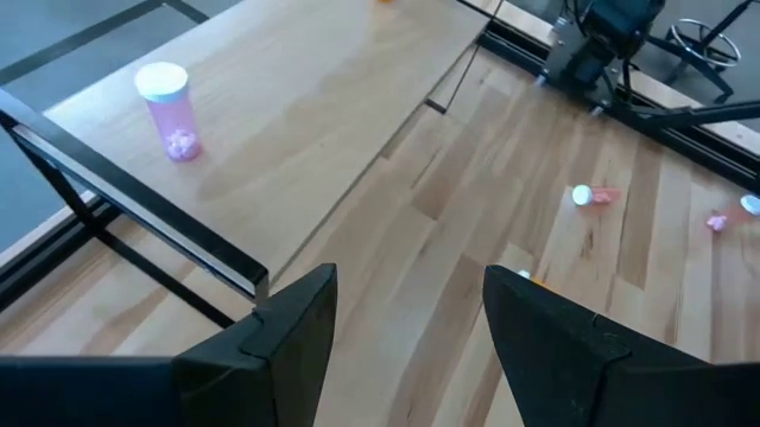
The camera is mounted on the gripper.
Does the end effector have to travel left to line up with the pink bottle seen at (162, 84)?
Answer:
yes
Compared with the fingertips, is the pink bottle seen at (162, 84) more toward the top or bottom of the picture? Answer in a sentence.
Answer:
The pink bottle seen at (162, 84) is nearer the top of the picture than the fingertips.
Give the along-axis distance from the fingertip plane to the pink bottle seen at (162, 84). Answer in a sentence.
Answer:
The pink bottle seen at (162, 84) is 0.126 m ahead.
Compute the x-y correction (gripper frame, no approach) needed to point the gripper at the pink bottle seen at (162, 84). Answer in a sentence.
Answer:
The sideways and vertical offset from the gripper's axis to the pink bottle seen at (162, 84) is 0.132 m left and 0.052 m up.
